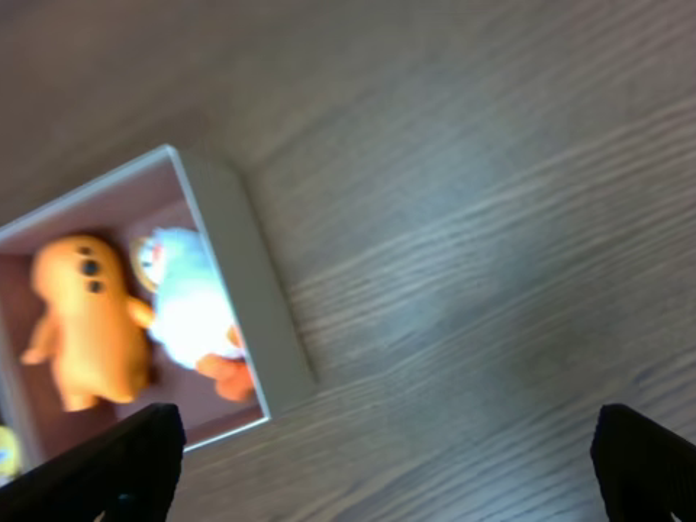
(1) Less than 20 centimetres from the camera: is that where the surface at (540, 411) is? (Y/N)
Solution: N
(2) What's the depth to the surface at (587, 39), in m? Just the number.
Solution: 0.332
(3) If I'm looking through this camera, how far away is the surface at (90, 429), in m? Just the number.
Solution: 0.407
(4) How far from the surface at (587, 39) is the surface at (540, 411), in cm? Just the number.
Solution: 27.7
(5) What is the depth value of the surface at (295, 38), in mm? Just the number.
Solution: 394
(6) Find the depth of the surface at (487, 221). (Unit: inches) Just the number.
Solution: 13.8
